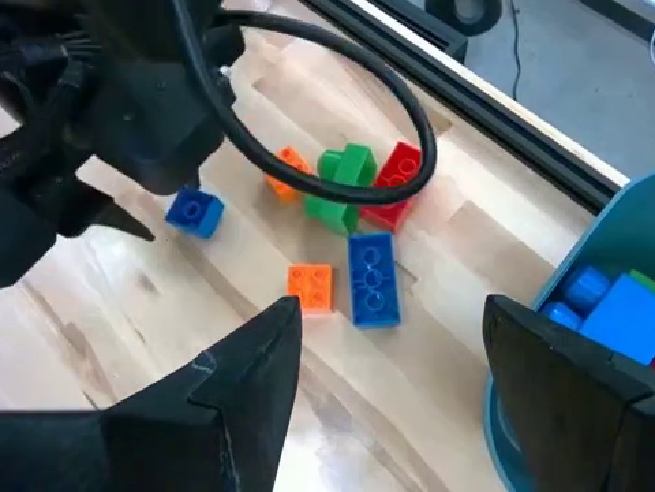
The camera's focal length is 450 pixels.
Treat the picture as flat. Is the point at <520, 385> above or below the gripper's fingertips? Below
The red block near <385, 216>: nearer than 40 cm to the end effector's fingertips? Yes
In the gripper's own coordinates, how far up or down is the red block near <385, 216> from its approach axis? 4.2 cm down
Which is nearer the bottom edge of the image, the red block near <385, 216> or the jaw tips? The jaw tips
